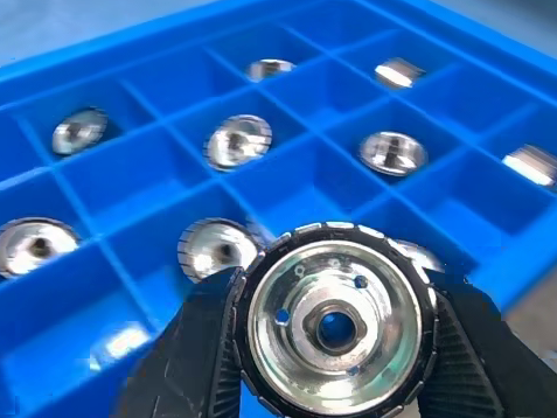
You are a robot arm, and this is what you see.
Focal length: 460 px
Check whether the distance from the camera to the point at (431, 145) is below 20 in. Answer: yes
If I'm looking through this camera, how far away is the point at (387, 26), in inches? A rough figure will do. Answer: 12 in
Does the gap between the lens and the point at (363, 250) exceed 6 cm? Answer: yes
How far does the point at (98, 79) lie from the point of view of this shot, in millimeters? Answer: 249 mm
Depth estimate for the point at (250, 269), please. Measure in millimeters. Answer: 84 mm
